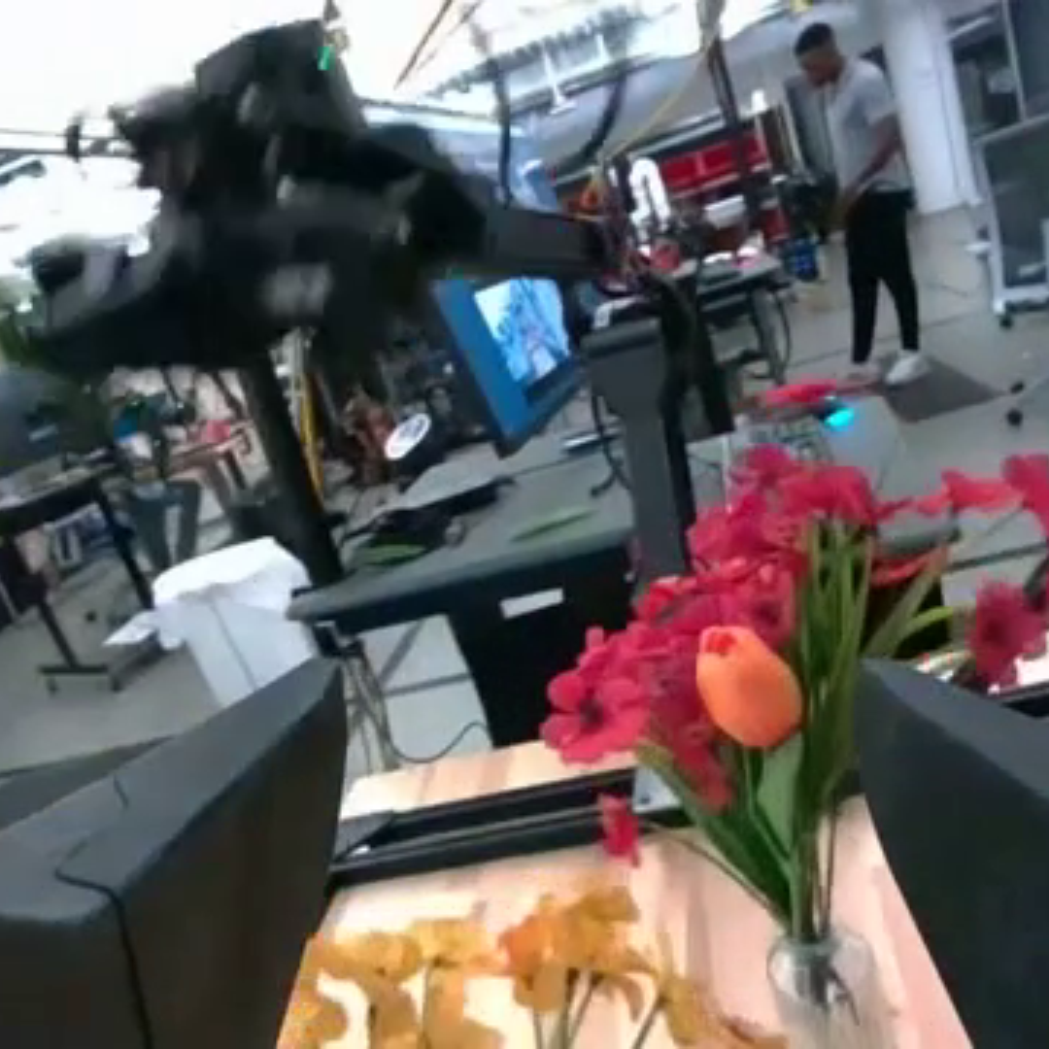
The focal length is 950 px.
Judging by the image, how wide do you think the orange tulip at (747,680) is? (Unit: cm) 3.2 centimetres
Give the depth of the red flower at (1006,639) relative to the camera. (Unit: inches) 12.7 inches
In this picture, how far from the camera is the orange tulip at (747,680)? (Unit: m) 0.330 metres
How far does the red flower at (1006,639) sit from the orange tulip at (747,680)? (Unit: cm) 8.9 centimetres
